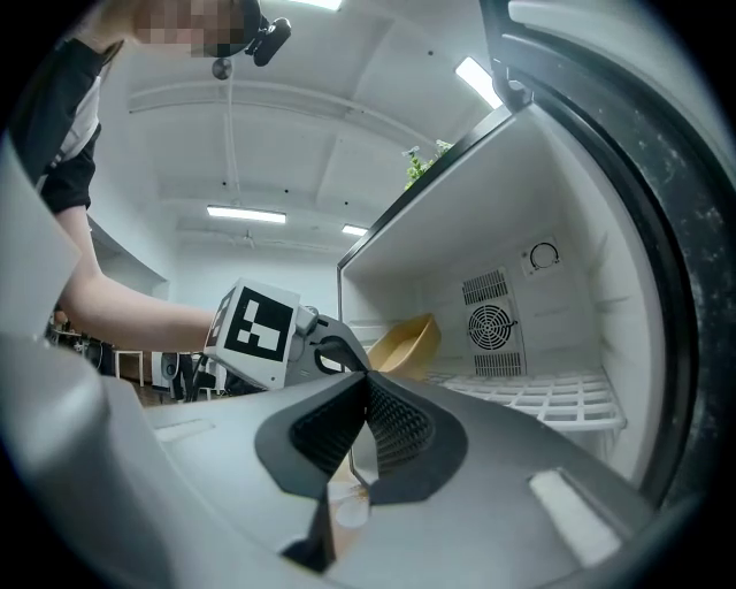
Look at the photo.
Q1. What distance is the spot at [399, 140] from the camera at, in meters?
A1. ~1.920 m

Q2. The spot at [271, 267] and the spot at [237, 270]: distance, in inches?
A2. ~28.5 in

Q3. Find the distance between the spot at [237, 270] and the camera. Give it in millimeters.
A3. ~3061 mm

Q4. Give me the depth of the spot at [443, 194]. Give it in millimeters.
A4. ~169 mm

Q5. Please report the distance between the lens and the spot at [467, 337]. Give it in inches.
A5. ~12.6 in

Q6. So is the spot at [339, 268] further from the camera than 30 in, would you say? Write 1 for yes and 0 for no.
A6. 0

